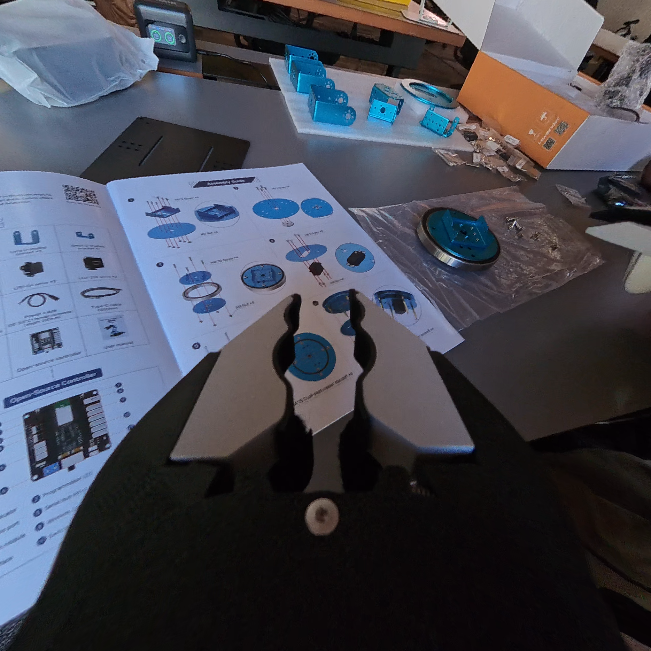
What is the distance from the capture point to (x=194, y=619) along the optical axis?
0.04m

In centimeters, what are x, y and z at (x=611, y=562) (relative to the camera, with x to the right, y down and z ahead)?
(25.3, 21.0, 24.8)

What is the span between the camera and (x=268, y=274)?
241 millimetres

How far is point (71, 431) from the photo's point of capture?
0.14m

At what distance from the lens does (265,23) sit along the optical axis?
975 millimetres

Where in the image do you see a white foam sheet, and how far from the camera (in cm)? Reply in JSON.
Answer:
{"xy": [356, 132], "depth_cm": 42.2}

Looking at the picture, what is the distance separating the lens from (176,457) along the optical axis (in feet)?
0.21

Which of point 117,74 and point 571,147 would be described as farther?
point 571,147

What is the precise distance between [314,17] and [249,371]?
5.138ft

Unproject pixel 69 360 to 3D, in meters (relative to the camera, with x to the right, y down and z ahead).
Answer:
(-0.144, 0.020, 0.159)

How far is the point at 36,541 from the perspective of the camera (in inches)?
4.71

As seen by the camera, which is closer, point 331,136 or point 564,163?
point 331,136

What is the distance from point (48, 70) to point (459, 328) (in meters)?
0.49

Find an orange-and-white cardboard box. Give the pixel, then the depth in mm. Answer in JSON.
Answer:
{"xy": [519, 114], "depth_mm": 515}

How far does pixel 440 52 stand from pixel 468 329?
218.52 inches

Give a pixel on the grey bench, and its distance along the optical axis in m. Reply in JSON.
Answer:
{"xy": [319, 157], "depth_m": 0.368}

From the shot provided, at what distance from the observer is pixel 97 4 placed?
1.66 metres

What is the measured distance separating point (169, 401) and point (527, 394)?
0.847 ft

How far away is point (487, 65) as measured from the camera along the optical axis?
1.802 ft

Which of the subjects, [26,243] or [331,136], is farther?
[331,136]

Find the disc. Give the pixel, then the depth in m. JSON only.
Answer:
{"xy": [459, 237], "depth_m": 0.300}

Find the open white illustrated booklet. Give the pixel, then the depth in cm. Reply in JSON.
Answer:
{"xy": [211, 240], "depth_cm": 24.7}
